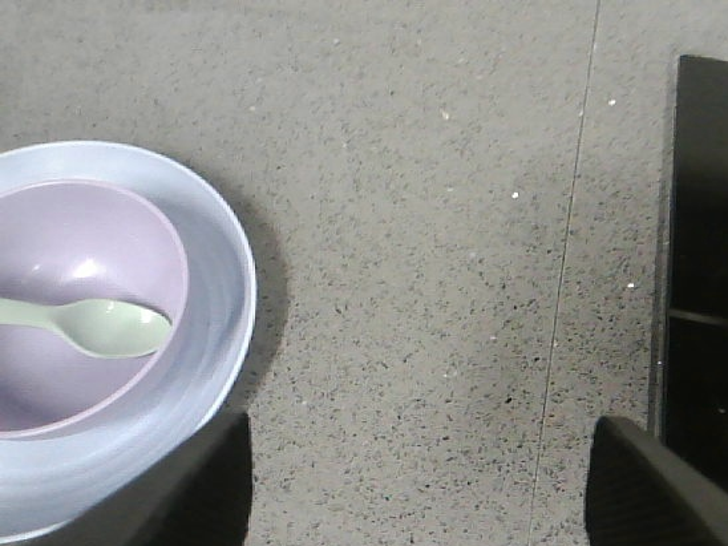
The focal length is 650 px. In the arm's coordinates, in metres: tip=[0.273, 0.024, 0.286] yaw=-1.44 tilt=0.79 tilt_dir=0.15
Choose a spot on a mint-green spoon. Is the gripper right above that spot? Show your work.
Mint-green spoon: at (104, 328)
Where the gripper would land: (423, 544)
Error right in the image ≈ -0.168 m
Error up in the image ≈ 0.104 m
Image right, in the arm's axes = (cos(yaw), sin(yaw)) = (cos(-1.44), sin(-1.44)) = (0.130, -0.991)
Image up, in the arm's axes = (-sin(yaw), cos(yaw)) = (0.991, 0.130)
Move = error right × image right + error up × image up = -0.168 × (0.130, -0.991) + 0.104 × (0.991, 0.130) = (0.081, 0.180) m
Goal = tip + move = (0.273, 0.024) + (0.081, 0.180) = (0.354, 0.204) m
Distance to move = √(0.081² + 0.180²) = 0.197 m
Lined up (within 0.02 m)? 0.197 ≥ 0.02, so no
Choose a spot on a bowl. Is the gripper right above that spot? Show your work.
Bowl: at (84, 239)
Where the gripper would land: (423, 544)
Error right in the image ≈ -0.191 m
Error up in the image ≈ 0.158 m
Image right, in the arm's axes = (cos(yaw), sin(yaw)) = (cos(-1.44), sin(-1.44)) = (0.130, -0.991)
Image up, in the arm's axes = (-sin(yaw), cos(yaw)) = (0.991, 0.130)
Move = error right × image right + error up × image up = -0.191 × (0.130, -0.991) + 0.158 × (0.991, 0.130) = (0.132, 0.210) m
Goal = tip + move = (0.273, 0.024) + (0.132, 0.210) = (0.405, 0.234) m
Distance to move = √(0.132² + 0.210²) = 0.248 m
Lined up (within 0.02 m)? 0.248 ≥ 0.02, so no
